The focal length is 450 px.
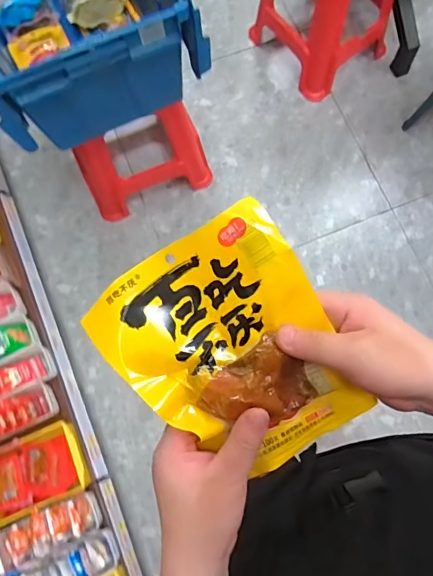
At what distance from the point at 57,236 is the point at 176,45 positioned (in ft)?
2.805

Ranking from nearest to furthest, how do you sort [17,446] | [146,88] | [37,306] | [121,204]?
[146,88] < [17,446] < [37,306] < [121,204]

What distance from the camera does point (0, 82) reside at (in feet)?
2.840

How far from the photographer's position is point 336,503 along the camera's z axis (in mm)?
408

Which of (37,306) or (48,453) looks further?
(37,306)

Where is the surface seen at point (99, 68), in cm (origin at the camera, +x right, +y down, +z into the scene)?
(-22.4, -42.8, 91.2)

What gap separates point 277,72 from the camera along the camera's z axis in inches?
68.29

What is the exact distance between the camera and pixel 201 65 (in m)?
1.007

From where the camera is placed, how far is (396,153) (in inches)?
65.46

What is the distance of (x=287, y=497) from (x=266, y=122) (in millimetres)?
1480

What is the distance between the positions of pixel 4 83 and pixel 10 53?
384 mm

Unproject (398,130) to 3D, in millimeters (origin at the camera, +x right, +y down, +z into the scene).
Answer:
(690, -594, 1641)

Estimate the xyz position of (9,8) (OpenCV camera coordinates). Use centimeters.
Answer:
(-49.8, -67.7, 115.7)

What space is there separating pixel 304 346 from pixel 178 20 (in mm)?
796

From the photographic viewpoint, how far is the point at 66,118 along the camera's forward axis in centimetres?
104.5

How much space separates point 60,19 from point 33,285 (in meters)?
0.719

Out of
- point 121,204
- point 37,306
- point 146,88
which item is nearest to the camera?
point 146,88

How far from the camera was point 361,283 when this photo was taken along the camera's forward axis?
1.493 meters

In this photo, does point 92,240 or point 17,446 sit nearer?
point 17,446

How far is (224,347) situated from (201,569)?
6.27 inches

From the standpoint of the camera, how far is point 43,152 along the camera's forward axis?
1.710 meters

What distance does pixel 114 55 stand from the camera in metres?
0.891
